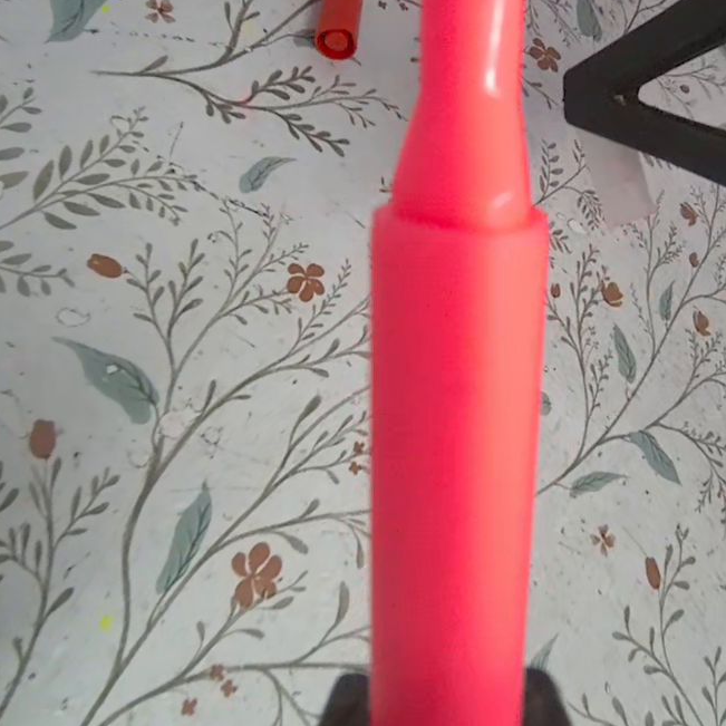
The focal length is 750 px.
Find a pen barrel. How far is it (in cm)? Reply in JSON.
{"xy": [457, 283], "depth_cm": 5.9}
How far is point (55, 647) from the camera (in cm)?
18.3
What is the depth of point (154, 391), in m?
0.217
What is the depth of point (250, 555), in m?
0.215
